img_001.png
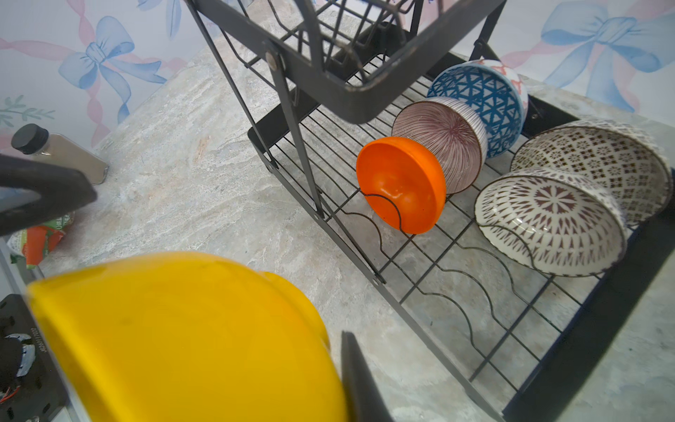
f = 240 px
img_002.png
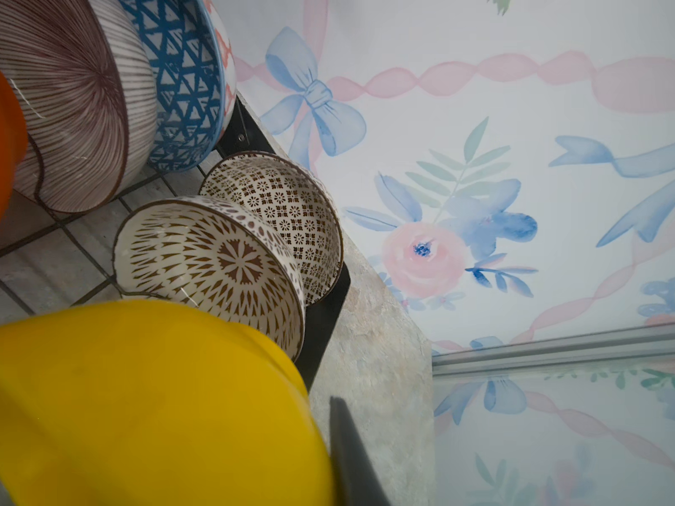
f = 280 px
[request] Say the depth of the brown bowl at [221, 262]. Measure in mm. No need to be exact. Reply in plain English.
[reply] Approximately 191 millimetres.
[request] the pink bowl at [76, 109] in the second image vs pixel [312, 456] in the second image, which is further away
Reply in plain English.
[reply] The pink bowl at [76, 109] in the second image is the farther one.
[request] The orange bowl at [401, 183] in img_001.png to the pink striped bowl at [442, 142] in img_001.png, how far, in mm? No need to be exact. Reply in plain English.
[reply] Roughly 82 millimetres.
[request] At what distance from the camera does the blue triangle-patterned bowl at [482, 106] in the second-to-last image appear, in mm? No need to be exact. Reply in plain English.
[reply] It's roughly 254 millimetres from the lens.
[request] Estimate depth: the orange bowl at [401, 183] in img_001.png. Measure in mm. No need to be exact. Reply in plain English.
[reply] It's 287 millimetres away.
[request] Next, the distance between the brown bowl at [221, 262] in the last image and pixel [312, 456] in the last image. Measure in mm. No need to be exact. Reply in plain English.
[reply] 152 millimetres
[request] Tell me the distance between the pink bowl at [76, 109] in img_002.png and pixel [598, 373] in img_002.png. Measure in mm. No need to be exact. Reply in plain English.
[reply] Just about 669 millimetres.
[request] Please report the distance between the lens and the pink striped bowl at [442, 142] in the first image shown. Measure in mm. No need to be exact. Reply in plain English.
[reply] Looks like 307 millimetres.
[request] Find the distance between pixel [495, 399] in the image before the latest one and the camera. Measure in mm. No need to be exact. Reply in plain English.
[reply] About 243 millimetres from the camera.
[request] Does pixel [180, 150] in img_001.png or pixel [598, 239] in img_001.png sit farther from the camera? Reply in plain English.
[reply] Pixel [180, 150] in img_001.png, I'd say.
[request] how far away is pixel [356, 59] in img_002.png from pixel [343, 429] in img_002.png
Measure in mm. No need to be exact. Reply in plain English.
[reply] ~334 millimetres
